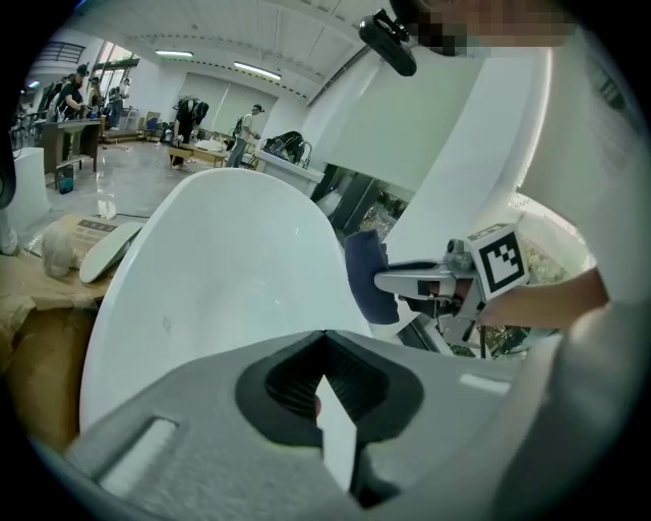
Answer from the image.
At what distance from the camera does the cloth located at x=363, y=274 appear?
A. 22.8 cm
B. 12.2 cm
A
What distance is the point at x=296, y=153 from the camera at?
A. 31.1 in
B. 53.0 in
B
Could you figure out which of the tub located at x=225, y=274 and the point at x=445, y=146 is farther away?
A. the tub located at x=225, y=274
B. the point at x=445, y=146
A
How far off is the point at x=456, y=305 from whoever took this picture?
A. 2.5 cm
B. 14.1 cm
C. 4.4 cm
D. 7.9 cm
B
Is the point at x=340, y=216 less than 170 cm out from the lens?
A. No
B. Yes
B
